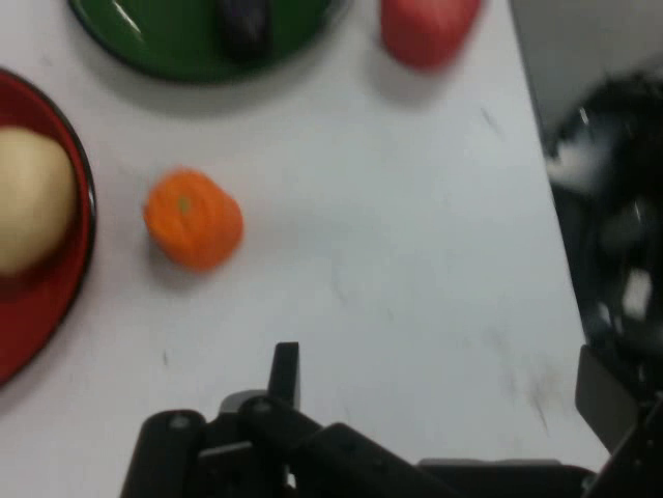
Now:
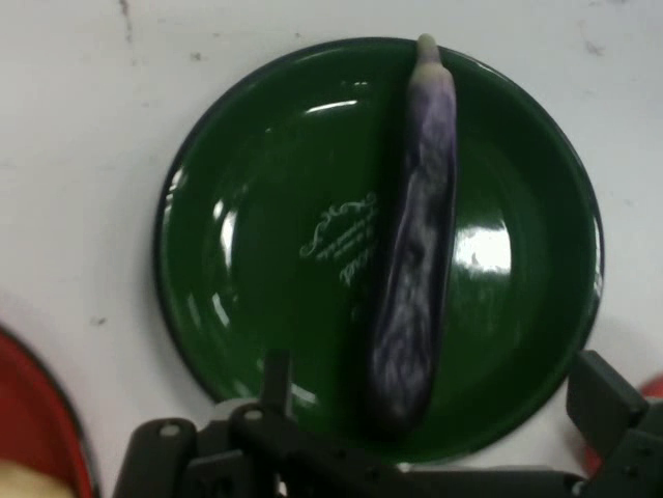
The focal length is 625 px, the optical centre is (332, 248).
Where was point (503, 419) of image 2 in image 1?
[318, 35]
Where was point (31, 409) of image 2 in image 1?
[3, 111]
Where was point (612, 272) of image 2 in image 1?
out of view
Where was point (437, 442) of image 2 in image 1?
[280, 63]
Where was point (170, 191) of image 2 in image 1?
out of view
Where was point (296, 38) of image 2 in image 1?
out of view
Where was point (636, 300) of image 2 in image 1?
out of view
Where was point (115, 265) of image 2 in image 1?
[36, 30]
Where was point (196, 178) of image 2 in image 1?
out of view
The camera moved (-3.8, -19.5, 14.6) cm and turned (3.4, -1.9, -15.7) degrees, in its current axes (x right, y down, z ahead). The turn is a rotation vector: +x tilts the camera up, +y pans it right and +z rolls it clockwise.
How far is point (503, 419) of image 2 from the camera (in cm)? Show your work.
Same point in image 1: (318, 35)
Lens distortion: small
Corrected for the turn = (318, 35) rotated by (-3.4, 1.9, 15.7) degrees = (391, 82)
Disparity in y = 82 − 419 = -337 px
Pixels from centre = 82 − 248 = -166 px
Depth = (focal length × move down − pixels from centre × move ahead) ÷ disparity = (625 × (-19.5) − (-166) × 14.6) ÷ (-337) = (-12187.5 − (-2423.6)) ÷ (-337) = -9763.9 ÷ (-337) = 29.0 cm
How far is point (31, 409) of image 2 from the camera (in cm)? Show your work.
Same point in image 1: (3, 111)
Lens distortion: small
Corrected for the turn = (3, 111) rotated by (-3.4, 1.9, 15.7) degrees = (76, 73)
Disparity in y = 73 − 409 = -336 px
Pixels from centre = 73 − 248 = -175 px
Depth = (focal length × move down − pixels from centre × move ahead) ÷ disparity = (625 × (-19.5) − (-175) × 14.6) ÷ (-336) = (-12187.5 − (-2555)) ÷ (-336) = -9632.5 ÷ (-336) = 28.7 cm
